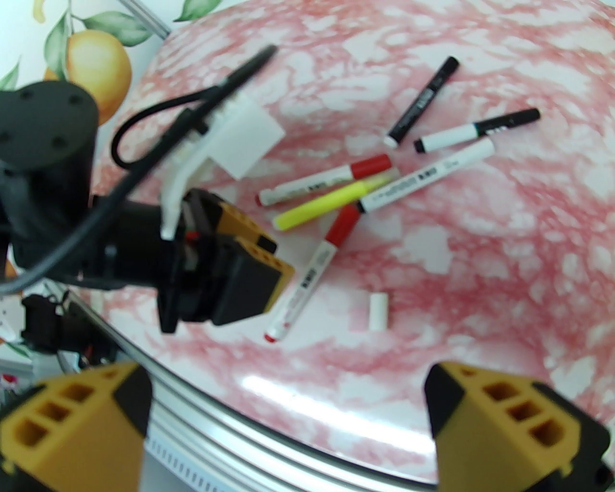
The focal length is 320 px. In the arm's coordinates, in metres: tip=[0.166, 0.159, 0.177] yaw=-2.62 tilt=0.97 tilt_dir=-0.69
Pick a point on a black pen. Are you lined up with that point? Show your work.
Black pen: at (419, 104)
Going straight down, the gripper lands at: (391, 367)
Gap right in the picture: about 0.066 m
Gap up in the picture: about 0.237 m
Picture right, in the arm's axes = (cos(yaw), sin(yaw)) = (cos(-2.62), sin(-2.62)) = (-0.867, -0.498)
Picture up, in the arm's axes = (-sin(yaw), cos(yaw)) = (0.498, -0.867)
Move = gap right * picture right + gap up * picture up = 0.066 * (-0.867, -0.498) + 0.237 * (0.498, -0.867) = (0.061, -0.238) m
Goal = tip + move = (0.166, 0.159) + (0.061, -0.238) = (0.227, -0.079) m
Length of the move = sqrt(0.061^2 + (-0.238)^2) = 0.246 m
Lined up (within 0.02 m)? 0.246 >= 0.02, so no
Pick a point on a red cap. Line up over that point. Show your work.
Red cap: at (366, 168)
Going straight down, the gripper lands at: (391, 367)
Gap right in the picture: about -0.003 m
Gap up in the picture: about 0.178 m
Picture right, in the arm's axes = (cos(yaw), sin(yaw)) = (cos(-2.62), sin(-2.62)) = (-0.867, -0.498)
Picture up, in the arm's axes = (-sin(yaw), cos(yaw)) = (0.498, -0.867)
Move = gap right * picture right + gap up * picture up = -0.003 * (-0.867, -0.498) + 0.178 * (0.498, -0.867) = (0.091, -0.153) m
Goal = tip + move = (0.166, 0.159) + (0.091, -0.153) = (0.257, 0.006) m
Length of the move = sqrt(0.091^2 + (-0.153)^2) = 0.178 m
Already lined up (within 0.02 m)? 0.178 >= 0.02, so no
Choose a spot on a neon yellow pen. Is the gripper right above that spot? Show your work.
Neon yellow pen: at (298, 215)
Going straight down, the gripper lands at: (391, 367)
Gap right in the picture: about -0.075 m
Gap up in the picture: about 0.146 m
Picture right, in the arm's axes = (cos(yaw), sin(yaw)) = (cos(-2.62), sin(-2.62)) = (-0.867, -0.498)
Picture up, in the arm's axes = (-sin(yaw), cos(yaw)) = (0.498, -0.867)
Move = gap right * picture right + gap up * picture up = -0.075 * (-0.867, -0.498) + 0.146 * (0.498, -0.867) = (0.138, -0.089) m
Goal = tip + move = (0.166, 0.159) + (0.138, -0.089) = (0.304, 0.070) m
Length of the move = sqrt(0.138^2 + (-0.089)^2) = 0.164 m
Lined up (within 0.02 m)? 0.164 >= 0.02, so no
